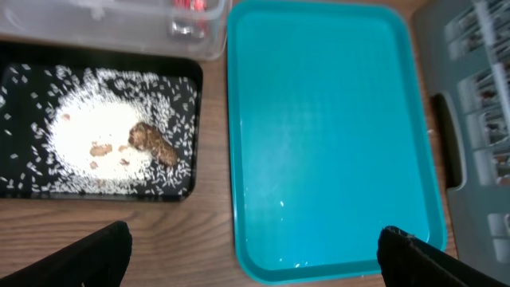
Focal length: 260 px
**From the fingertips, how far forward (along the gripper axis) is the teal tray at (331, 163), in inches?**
10.0

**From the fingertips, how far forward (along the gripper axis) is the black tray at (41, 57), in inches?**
10.9

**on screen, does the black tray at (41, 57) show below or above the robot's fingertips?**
above

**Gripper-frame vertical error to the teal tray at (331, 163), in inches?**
4.7 down

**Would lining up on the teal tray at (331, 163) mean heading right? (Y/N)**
Y

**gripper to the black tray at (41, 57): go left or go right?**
left

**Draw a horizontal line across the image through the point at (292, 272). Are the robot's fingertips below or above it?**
above

